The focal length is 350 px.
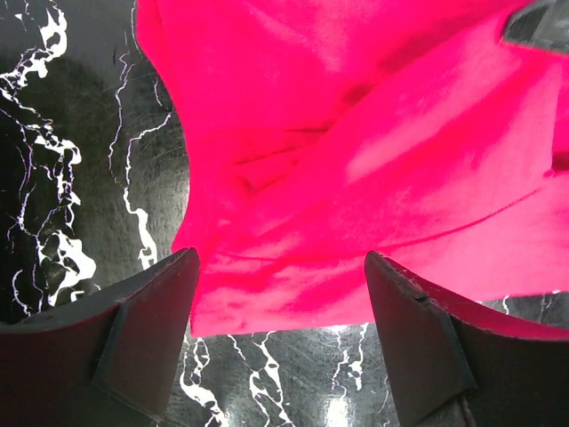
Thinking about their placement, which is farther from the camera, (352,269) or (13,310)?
(13,310)

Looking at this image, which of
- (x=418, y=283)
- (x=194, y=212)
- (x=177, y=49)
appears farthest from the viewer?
(x=194, y=212)

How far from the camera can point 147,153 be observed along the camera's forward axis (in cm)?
23.4

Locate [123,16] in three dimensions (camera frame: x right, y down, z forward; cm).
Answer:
(-10.2, -12.6, 21.5)

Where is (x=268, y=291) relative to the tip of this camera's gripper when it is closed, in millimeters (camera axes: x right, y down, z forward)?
(-9, 31, 84)

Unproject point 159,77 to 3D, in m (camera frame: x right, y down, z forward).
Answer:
(-0.082, -0.090, 0.224)

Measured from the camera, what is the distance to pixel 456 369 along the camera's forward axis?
0.07m

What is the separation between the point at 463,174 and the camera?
7.92 inches

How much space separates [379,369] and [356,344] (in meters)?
0.03

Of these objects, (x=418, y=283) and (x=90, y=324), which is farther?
(x=418, y=283)

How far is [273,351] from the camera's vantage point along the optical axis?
0.882 feet

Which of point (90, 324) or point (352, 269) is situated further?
point (352, 269)

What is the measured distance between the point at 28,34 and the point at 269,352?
272 millimetres

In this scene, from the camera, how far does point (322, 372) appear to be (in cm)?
27.4

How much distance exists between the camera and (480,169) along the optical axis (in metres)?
0.20

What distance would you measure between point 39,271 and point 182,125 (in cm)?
15.3

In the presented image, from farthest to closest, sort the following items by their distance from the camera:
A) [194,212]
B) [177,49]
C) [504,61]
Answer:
[194,212] → [177,49] → [504,61]

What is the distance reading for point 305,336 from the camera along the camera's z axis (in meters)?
0.27

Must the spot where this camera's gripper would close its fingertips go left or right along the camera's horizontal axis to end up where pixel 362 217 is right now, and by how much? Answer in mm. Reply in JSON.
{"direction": "right", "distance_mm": 50}

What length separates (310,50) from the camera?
0.21 m

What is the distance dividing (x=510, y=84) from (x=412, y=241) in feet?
0.34

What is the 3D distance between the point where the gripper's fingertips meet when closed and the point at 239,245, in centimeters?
7.9

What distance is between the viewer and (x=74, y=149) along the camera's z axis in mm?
232

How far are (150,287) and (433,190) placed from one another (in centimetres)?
17.0

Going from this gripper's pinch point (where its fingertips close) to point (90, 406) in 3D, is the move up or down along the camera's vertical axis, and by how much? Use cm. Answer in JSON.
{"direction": "down", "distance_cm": 2.0}

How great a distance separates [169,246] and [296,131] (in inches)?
4.78

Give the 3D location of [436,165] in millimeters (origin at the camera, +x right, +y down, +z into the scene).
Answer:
(88, -30, 202)
